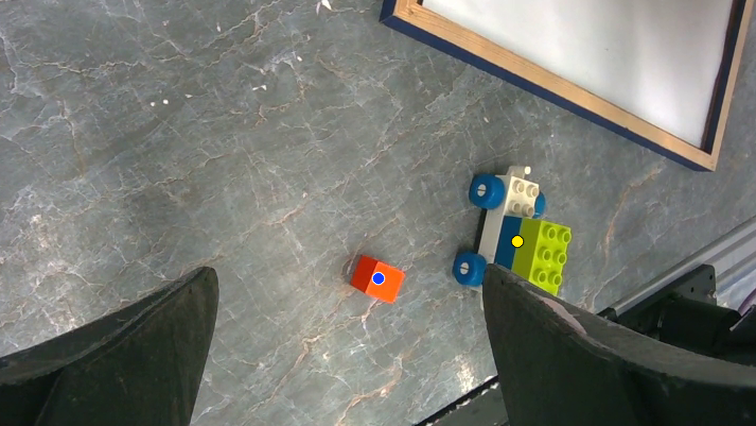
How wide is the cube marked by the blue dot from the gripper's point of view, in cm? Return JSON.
{"result_cm": 3.5}

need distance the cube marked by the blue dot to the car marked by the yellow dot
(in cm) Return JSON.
{"result_cm": 11.2}

